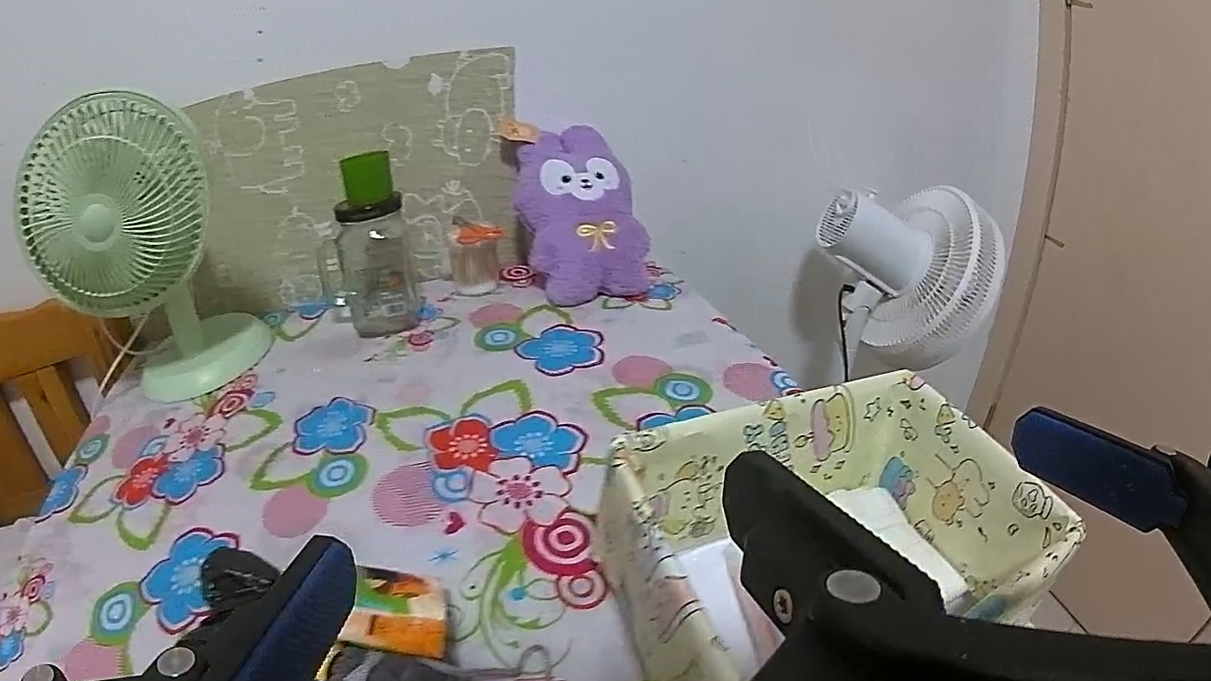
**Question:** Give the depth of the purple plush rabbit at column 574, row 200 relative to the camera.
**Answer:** around 60.2 centimeters

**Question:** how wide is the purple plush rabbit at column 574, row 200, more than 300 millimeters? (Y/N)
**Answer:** N

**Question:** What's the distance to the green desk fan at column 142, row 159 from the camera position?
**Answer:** around 34.0 centimeters

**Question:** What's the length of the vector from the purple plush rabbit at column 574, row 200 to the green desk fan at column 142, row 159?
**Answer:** around 44.1 centimeters

